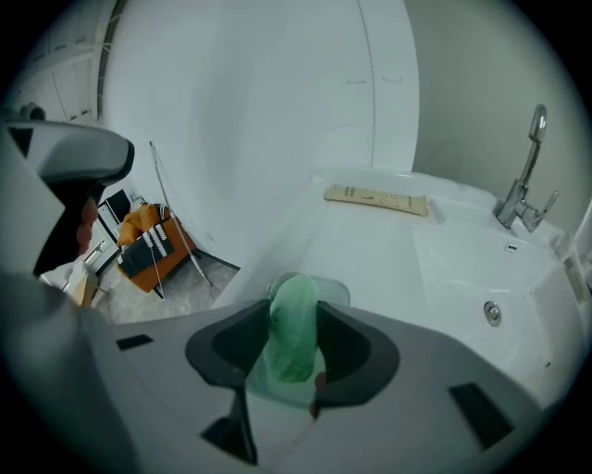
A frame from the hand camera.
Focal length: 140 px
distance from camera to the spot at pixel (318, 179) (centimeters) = 32.0
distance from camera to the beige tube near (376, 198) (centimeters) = 24.2
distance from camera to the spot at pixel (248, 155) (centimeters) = 39.1
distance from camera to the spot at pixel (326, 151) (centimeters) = 30.0
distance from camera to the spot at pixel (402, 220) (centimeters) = 21.2
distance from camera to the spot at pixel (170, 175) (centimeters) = 66.0
